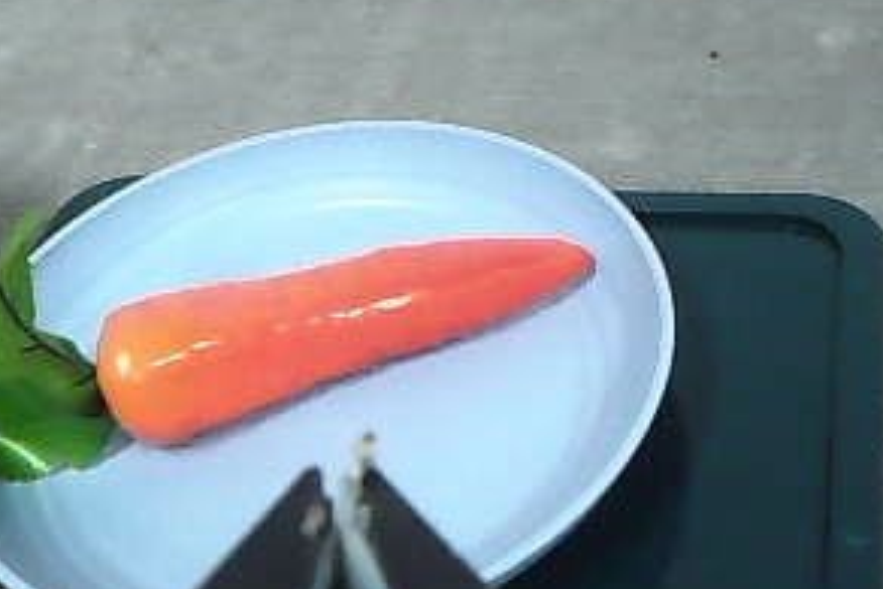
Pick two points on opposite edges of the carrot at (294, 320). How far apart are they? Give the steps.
True span ~ 12.1 cm
Opposite edges: (100, 393), (511, 239)
Apparent span = sqrt((511 - 100)**2 + (393 - 239)**2) = 439 px
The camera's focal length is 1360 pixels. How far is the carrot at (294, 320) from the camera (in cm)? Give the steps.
Depth = focal length * true span / apparent span = 1360 * 12.1 / 439 = 37.5 cm
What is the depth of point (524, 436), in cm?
35.6
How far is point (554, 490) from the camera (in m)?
0.332
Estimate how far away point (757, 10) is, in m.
0.498
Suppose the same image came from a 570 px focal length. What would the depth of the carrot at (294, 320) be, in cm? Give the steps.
Depth = focal length * true span / apparent span = 570 * 12.1 / 439 = 15.7 cm
